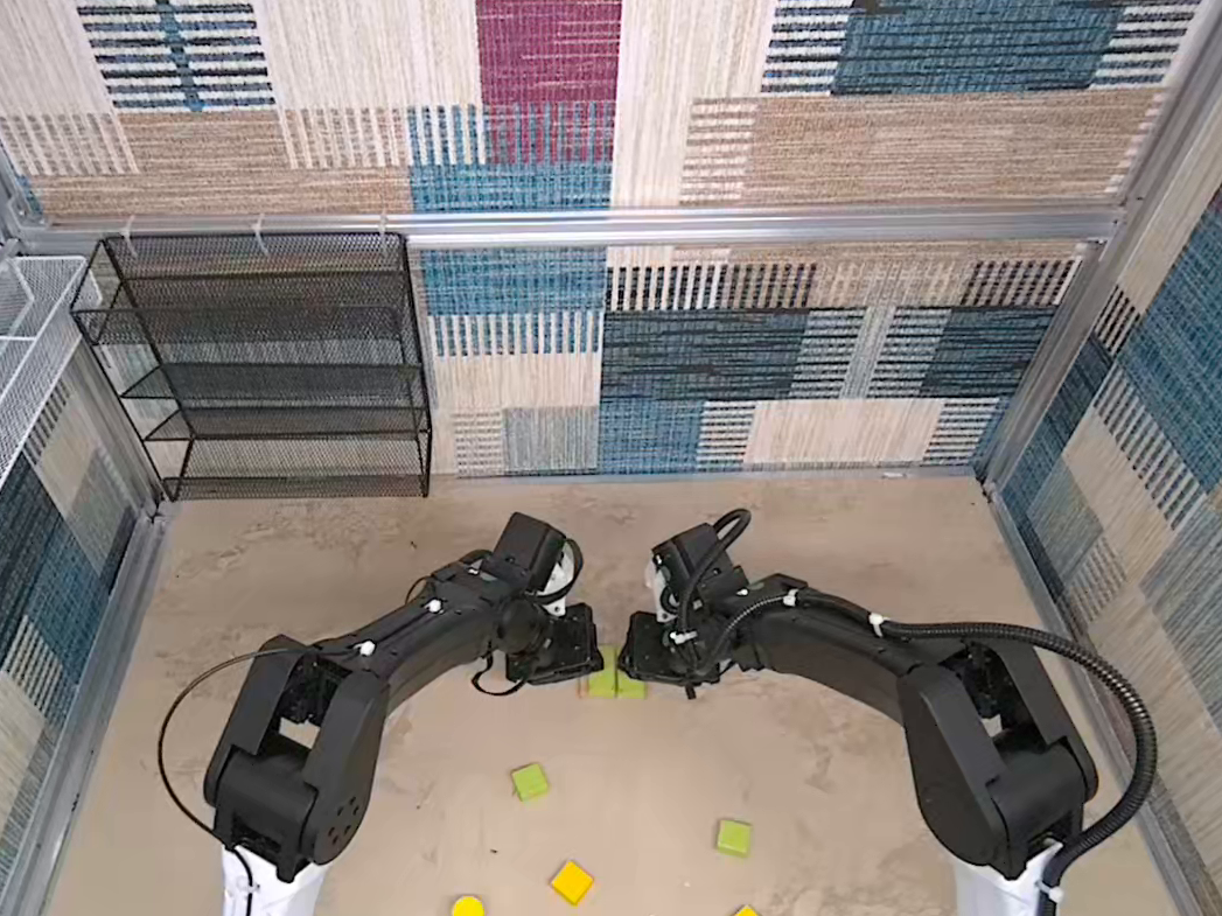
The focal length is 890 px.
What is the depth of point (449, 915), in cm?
83.8
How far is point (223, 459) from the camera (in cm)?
122.1
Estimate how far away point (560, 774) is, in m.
0.946
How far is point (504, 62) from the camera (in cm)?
83.6
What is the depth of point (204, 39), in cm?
81.5
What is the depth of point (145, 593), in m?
1.148
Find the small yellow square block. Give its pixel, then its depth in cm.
(572, 882), 87.3 cm
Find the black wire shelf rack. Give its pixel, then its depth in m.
(248, 369), 1.126 m
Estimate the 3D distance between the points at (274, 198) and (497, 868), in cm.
73.9
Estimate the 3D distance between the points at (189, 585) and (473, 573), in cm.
53.2
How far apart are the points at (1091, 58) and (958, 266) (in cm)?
23.1
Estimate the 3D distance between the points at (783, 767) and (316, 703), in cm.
56.2
